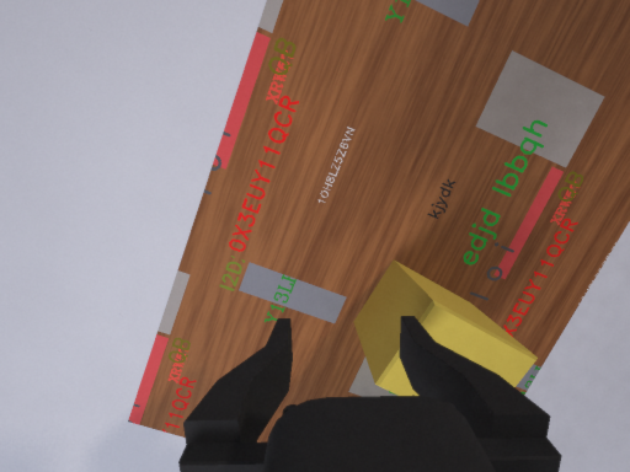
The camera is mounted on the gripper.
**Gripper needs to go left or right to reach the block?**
Should be right.

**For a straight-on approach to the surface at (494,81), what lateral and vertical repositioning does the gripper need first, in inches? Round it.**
You'd go 4 in right and 5 in up.

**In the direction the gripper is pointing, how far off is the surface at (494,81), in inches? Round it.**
3 in in the pointing direction.

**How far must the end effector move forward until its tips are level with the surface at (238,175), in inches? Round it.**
Roughly 3 in.

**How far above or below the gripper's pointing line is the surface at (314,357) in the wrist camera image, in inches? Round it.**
Moving 2 in down aligns it.

